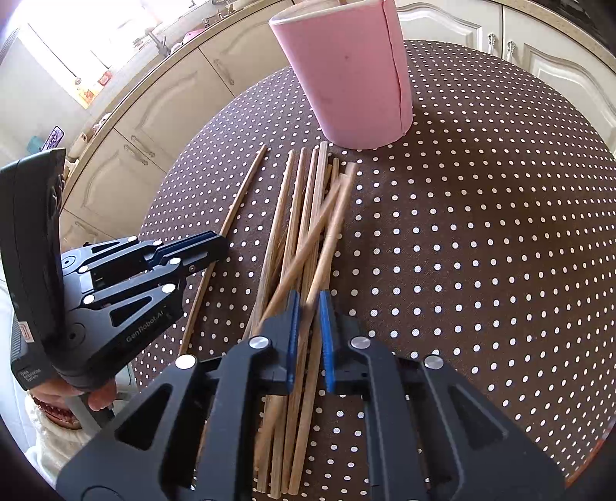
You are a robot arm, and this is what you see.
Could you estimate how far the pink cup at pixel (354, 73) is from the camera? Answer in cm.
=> 10.6
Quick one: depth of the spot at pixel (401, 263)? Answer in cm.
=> 12.3
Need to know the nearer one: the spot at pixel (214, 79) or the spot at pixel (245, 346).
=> spot at pixel (245, 346)
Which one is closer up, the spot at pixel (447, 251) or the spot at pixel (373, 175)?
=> spot at pixel (447, 251)
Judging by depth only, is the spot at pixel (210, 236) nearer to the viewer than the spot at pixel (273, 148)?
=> yes
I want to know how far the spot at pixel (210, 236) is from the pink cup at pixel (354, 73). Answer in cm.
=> 14.3
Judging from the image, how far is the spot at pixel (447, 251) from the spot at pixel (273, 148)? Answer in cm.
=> 16.4
